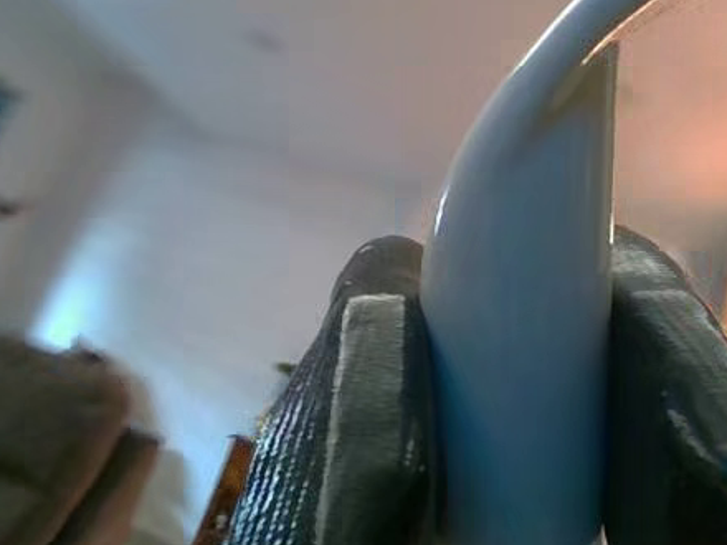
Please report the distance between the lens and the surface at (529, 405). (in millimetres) About 71 millimetres from the camera.
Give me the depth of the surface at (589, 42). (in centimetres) I'd estimate 6.2 centimetres.
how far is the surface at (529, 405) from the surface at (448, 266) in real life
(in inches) About 0.7 inches apart.
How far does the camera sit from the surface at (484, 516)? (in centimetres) 7.5 centimetres or so.
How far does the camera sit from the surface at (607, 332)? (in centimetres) 7.0 centimetres.
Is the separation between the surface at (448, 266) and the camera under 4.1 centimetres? no
